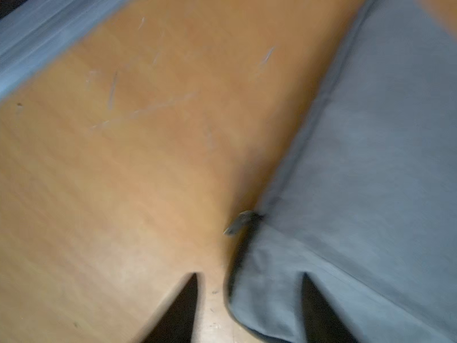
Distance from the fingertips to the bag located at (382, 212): 5.6 inches.
